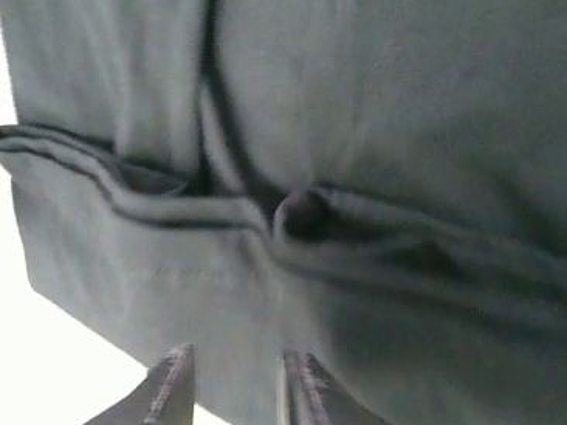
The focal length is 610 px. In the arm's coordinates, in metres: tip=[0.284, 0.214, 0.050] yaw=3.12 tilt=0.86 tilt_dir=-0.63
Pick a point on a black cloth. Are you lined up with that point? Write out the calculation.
Black cloth: pixel (428, 154)
Where the gripper would land if lowered straight down: (314, 325)
Gap right in the picture ≈ 0.024 m
Gap up in the picture ≈ 0.051 m
Picture right, in the arm's axes = (cos(yaw), sin(yaw)) = (cos(3.12), sin(3.12)) = (-1.000, 0.022)
Picture up, in the arm's axes = (-sin(yaw), cos(yaw)) = (-0.022, -1.000)
Move = gap right × picture right + gap up × picture up = 0.024 × (-1.000, 0.022) + 0.051 × (-0.022, -1.000) = (-0.025, -0.050) m
Target = tip + move = (0.284, 0.214) + (-0.025, -0.050) = (0.259, 0.164) m
Length of the move = √((-0.025)² + (-0.050)²) = 0.056 m
Lined up (within 0.02 m)? 0.056 ≥ 0.02, so no
